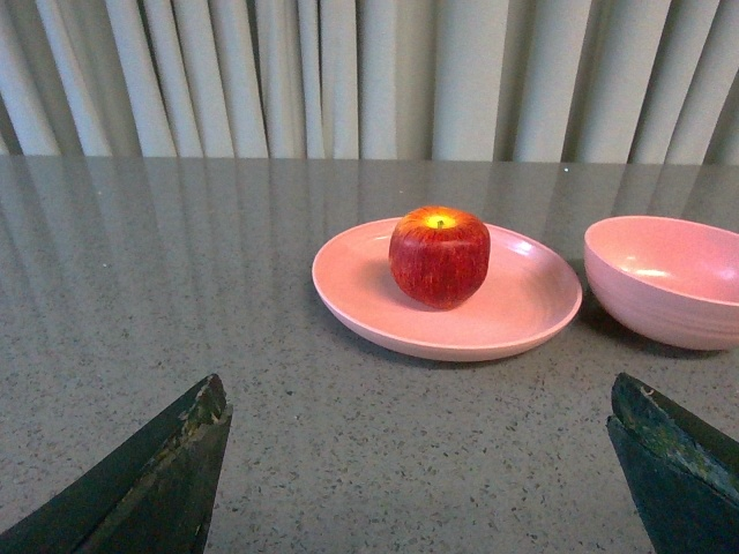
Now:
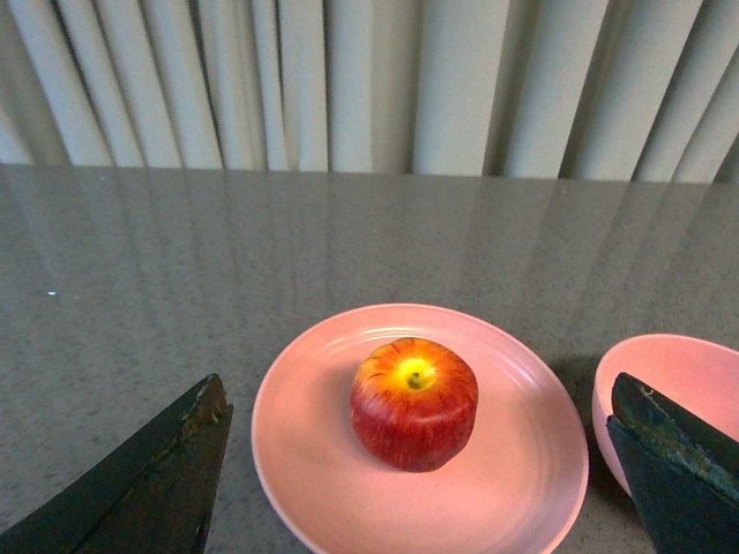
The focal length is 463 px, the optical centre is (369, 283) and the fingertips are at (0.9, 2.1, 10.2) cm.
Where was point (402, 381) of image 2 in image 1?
[430, 223]
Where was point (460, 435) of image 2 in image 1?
[477, 260]
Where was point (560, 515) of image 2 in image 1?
[559, 323]
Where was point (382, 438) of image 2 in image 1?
[416, 262]
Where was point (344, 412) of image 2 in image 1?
[383, 282]
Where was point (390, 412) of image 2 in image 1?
[421, 239]
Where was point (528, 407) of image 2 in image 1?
[534, 281]
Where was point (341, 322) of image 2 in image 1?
[378, 227]
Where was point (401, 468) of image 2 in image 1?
[431, 297]
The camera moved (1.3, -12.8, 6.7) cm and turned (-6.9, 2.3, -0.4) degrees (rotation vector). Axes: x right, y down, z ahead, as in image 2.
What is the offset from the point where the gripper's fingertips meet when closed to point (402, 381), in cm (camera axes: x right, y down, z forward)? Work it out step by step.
In image 1: (430, 223)
Lens distortion: small
Without the rotation = (430, 223) rotated by (6.9, -2.3, 0.4) degrees = (413, 166)
Parallax in y = 166 − 381 = -215 px
Pixels from centre = 166 − 283 = -117 px
Depth = (focal length × move down − pixels from centre × move ahead) ÷ parallax = (463 × (-12.8) − (-117) × 6.7) ÷ (-215) = (-5926.4 − (-783.9)) ÷ (-215) = -5142.5 ÷ (-215) = 23.9 cm
Right of the camera = (x − centre x) × depth ÷ focal length = (402 − 369) × 23.9 ÷ 463 = 1.7 cm
Down from the camera = (y − centre y) × depth ÷ focal length = (381 − 283) × 23.9 ÷ 463 = 5.1 cm
Offset = (right, down, depth) − fingertips = (1.7, 5.1, 23.9) − (0.9, 2.1, 10.2) = (0.8, 3.0, 13.7) cm
Between the fingers? no
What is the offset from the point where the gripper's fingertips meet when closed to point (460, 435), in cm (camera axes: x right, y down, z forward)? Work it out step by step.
In image 1: (477, 260)
Lens distortion: small
Without the rotation = (477, 260) rotated by (6.9, -2.3, 0.4) degrees = (459, 205)
Parallax in y = 205 − 435 = -230 px
Pixels from centre = 205 − 283 = -78 px
Depth = (focal length × move down − pixels from centre × move ahead) ÷ parallax = (463 × (-12.8) − (-78) × 6.7) ÷ (-230) = (-5926.4 − (-522.6)) ÷ (-230) = -5403.8 ÷ (-230) = 23.5 cm
Right of the camera = (x − centre x) × depth ÷ focal length = (460 − 369) × 23.5 ÷ 463 = 4.6 cm
Down from the camera = (y − centre y) × depth ÷ focal length = (435 − 283) × 23.5 ÷ 463 = 7.7 cm
Offset = (right, down, depth) − fingertips = (4.6, 7.7, 23.5) − (0.9, 2.1, 10.2) = (3.7, 5.6, 13.3) cm
Between the fingers? no
